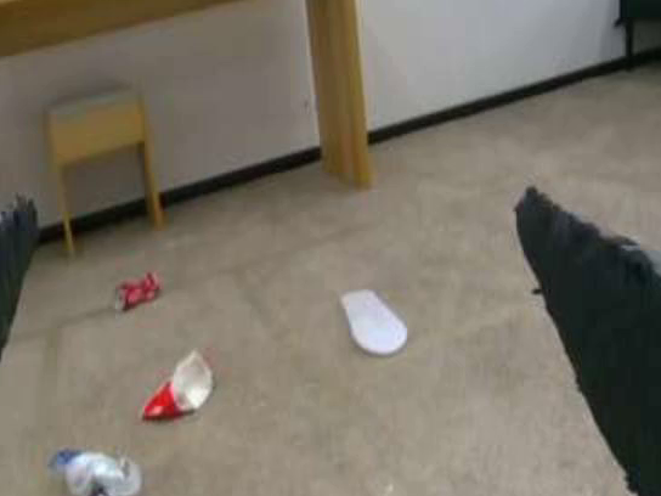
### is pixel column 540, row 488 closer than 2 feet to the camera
no

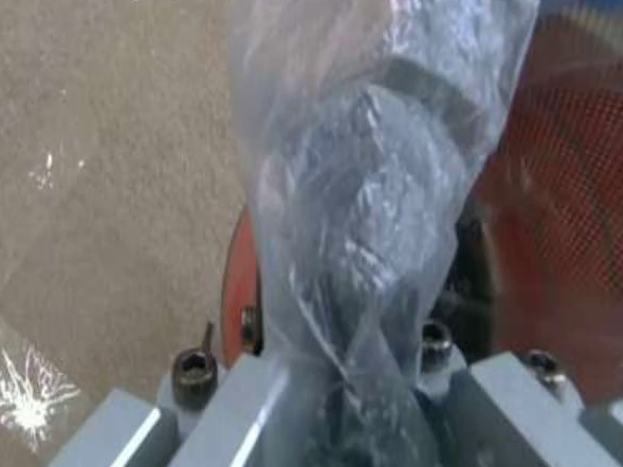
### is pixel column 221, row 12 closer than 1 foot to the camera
no

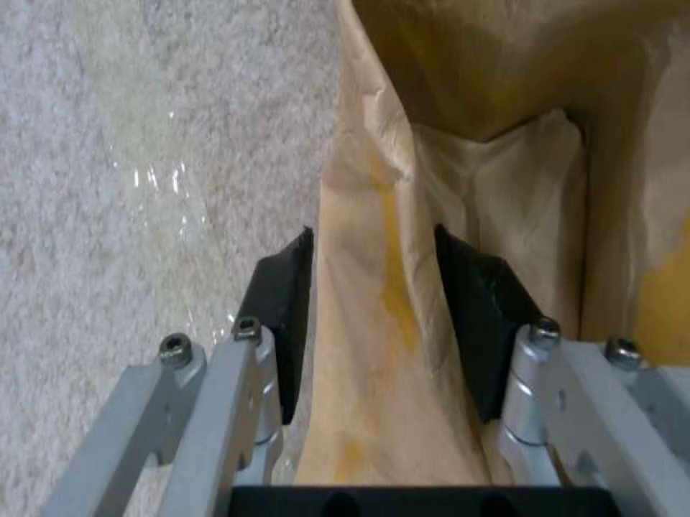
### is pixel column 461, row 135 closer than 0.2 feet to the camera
no

